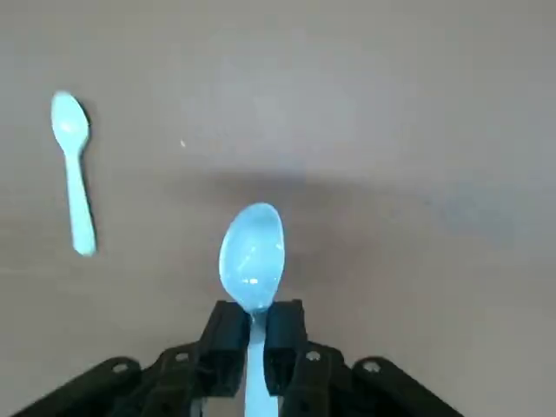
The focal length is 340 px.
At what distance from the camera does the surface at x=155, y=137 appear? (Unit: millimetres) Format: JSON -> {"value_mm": 328}
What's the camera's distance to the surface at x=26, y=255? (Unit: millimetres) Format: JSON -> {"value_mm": 352}
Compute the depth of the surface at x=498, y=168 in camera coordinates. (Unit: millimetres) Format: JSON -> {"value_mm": 335}
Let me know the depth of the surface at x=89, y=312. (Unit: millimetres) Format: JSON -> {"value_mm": 365}
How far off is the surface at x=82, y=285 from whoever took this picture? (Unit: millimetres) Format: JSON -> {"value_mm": 358}
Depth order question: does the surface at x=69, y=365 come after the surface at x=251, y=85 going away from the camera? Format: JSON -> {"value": true}
